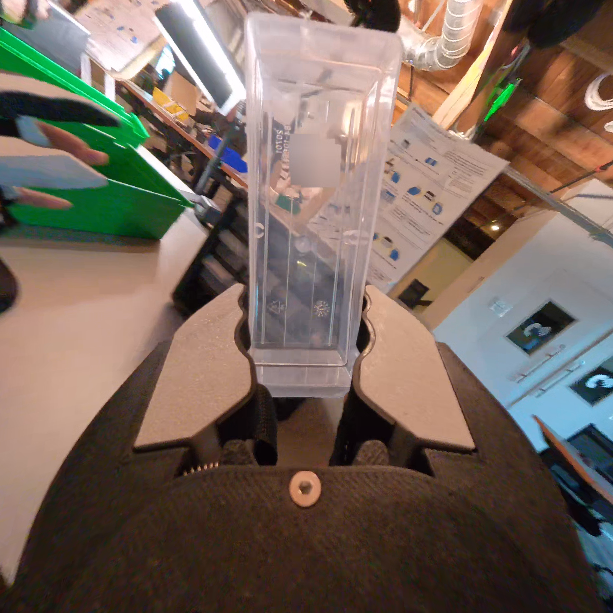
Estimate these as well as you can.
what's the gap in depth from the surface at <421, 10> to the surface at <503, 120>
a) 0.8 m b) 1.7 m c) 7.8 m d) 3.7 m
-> a
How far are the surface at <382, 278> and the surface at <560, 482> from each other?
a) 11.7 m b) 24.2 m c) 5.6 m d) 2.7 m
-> d
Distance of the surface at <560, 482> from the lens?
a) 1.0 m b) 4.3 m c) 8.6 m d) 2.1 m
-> d
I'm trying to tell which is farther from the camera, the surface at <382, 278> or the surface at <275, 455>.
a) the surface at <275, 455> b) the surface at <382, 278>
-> b
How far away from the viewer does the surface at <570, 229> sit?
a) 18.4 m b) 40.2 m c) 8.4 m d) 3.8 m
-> d
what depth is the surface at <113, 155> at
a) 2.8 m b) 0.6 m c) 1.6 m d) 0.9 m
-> b
